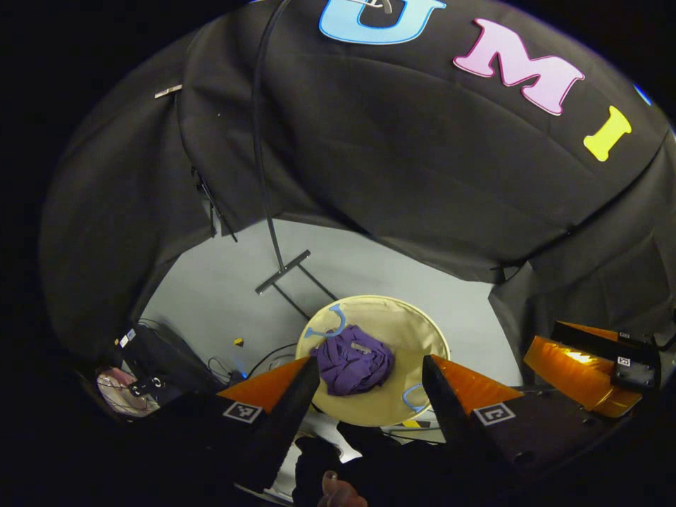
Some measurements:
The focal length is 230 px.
Would you say pixel column 384, row 279 or pixel column 286, row 229 is farther from the camera?
pixel column 286, row 229
If I'm looking through this camera, how far away is pixel column 352, row 111?
55.5 centimetres
Let me know the depth of pixel column 421, row 215.
83.3 centimetres
Need depth of pixel column 391, row 204 from the camera.
84.1 centimetres
Length of the straight line joining pixel column 384, row 279 and pixel column 352, row 111?
81.3 centimetres
